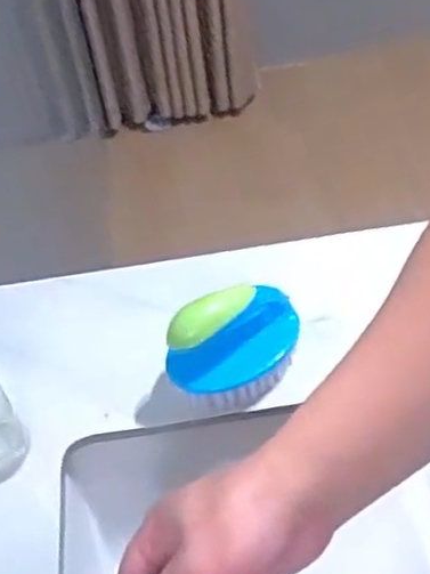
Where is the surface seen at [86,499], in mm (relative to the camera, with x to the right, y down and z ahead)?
(-98, 161, 581)

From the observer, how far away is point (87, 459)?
1.874 feet

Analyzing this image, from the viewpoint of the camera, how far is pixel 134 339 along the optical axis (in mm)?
643

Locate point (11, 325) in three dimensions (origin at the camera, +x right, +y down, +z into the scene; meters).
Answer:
(-0.167, 0.033, 0.641)

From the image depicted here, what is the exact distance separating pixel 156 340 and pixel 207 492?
26.2 centimetres

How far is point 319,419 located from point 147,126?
182.7cm

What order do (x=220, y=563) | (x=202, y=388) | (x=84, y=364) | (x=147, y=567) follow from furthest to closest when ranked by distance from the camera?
1. (x=84, y=364)
2. (x=202, y=388)
3. (x=147, y=567)
4. (x=220, y=563)

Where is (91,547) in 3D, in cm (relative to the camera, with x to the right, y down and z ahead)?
(-9.5, 20.1, 58.9)

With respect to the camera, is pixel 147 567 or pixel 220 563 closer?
pixel 220 563

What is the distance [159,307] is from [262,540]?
0.317 m

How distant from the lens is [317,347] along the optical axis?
0.644 m

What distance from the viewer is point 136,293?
666 millimetres

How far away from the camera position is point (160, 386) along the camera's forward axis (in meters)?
0.594

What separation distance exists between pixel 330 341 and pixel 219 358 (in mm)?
124

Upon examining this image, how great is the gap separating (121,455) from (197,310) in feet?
0.417

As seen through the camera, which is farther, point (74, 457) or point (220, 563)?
point (74, 457)

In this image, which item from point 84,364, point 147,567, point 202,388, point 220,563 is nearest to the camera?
point 220,563

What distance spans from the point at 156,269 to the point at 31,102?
104.5cm

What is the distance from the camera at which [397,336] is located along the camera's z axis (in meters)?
0.360

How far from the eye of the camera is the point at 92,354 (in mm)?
635

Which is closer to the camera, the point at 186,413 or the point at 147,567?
the point at 147,567

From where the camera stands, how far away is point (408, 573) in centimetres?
55.1

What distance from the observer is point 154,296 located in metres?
0.664
